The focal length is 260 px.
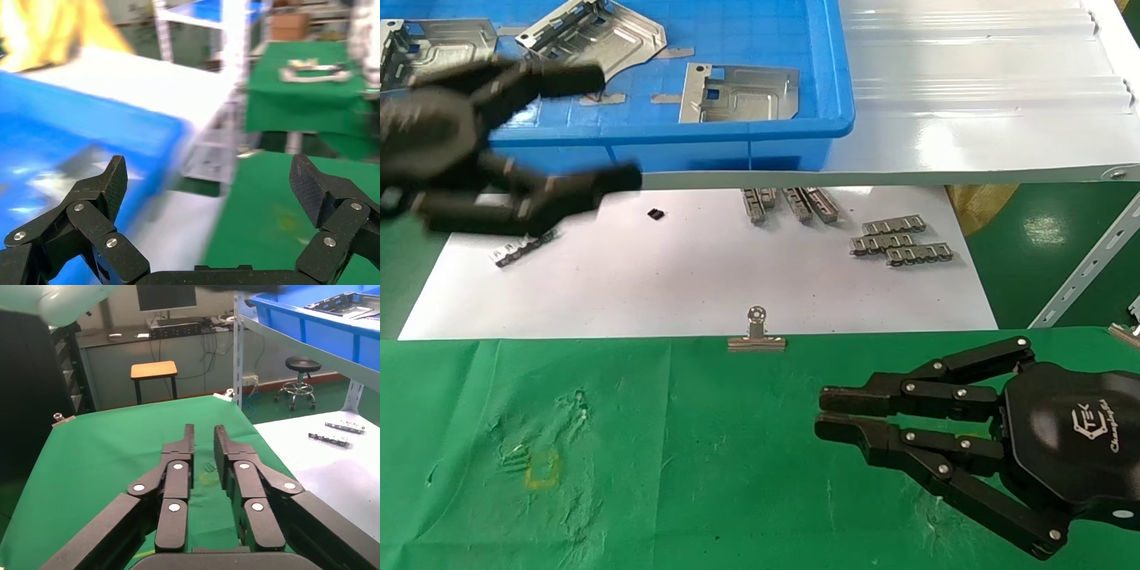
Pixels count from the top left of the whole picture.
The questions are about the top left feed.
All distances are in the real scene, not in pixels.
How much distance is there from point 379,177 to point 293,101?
43.6cm

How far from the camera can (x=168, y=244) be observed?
698 millimetres

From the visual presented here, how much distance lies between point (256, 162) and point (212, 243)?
314 mm

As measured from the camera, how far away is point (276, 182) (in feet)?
2.307

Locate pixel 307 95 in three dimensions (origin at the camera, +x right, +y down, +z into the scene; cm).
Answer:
(45.0, -17.9, 99.3)

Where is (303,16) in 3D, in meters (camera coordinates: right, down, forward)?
(1.104, -1.226, 2.521)

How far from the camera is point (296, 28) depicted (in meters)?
2.590

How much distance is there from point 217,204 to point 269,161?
8.18 inches

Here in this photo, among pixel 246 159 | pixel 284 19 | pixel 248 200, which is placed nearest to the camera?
pixel 248 200

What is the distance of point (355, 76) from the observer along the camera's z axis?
0.960m

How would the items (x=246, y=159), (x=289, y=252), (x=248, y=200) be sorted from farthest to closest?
(x=246, y=159) > (x=248, y=200) > (x=289, y=252)

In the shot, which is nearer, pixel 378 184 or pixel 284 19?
pixel 378 184

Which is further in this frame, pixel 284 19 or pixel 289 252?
pixel 284 19

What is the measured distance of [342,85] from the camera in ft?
3.119

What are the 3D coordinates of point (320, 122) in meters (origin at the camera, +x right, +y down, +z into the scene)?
(0.531, -0.080, 1.046)

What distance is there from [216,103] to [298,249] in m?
0.346

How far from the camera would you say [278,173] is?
734 millimetres

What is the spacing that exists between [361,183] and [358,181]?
1.1cm

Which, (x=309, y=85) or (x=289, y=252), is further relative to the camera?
(x=309, y=85)

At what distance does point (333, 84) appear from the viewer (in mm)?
964

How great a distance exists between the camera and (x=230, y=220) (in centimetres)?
60.1

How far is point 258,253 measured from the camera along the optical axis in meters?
0.525

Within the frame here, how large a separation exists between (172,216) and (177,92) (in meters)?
0.393
